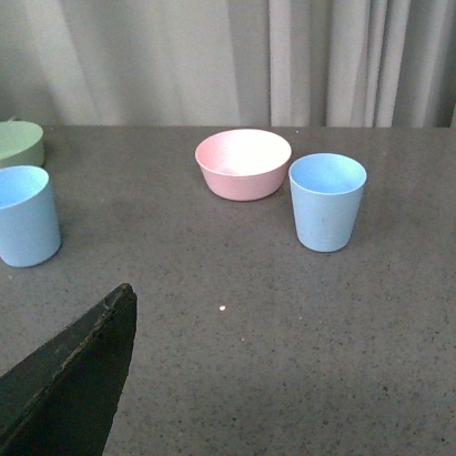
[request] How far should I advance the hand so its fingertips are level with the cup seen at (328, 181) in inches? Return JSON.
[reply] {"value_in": 13.9}
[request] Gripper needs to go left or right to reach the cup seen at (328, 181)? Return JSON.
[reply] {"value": "right"}
